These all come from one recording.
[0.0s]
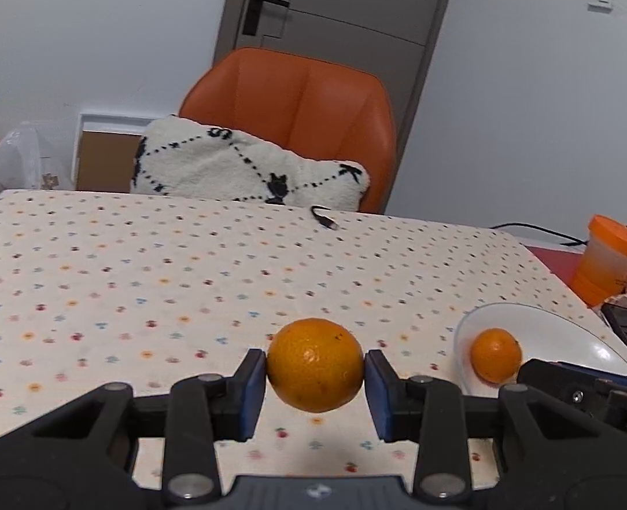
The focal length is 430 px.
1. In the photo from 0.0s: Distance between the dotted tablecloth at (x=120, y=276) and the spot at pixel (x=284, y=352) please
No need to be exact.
238 mm
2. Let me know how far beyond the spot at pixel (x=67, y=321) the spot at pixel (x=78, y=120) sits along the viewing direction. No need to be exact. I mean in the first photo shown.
1157 mm
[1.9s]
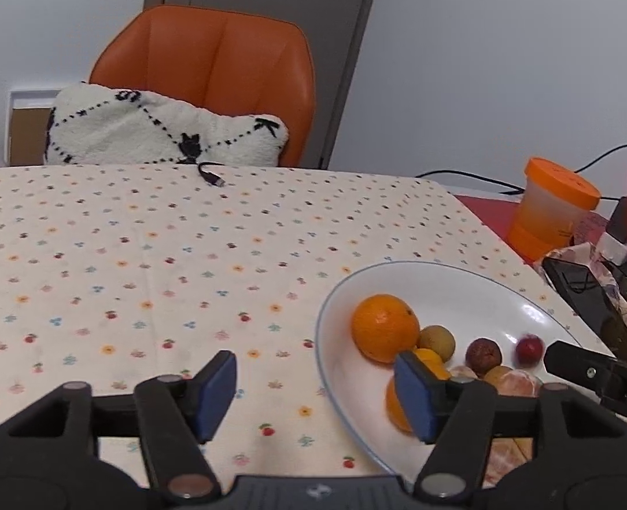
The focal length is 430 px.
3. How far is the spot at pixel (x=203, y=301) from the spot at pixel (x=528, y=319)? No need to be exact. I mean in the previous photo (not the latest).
285 mm
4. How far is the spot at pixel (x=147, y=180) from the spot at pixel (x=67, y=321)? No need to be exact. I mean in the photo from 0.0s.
585 mm
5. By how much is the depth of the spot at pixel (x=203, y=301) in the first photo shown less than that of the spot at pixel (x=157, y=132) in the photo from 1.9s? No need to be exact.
396 mm
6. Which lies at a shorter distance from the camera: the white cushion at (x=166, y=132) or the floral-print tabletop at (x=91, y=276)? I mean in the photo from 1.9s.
the floral-print tabletop
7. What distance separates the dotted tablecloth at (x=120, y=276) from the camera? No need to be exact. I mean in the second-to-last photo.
332 mm
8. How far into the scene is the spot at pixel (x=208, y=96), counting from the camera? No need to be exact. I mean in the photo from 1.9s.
854 mm
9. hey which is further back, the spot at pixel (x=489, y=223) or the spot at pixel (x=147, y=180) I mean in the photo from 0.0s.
the spot at pixel (x=489, y=223)
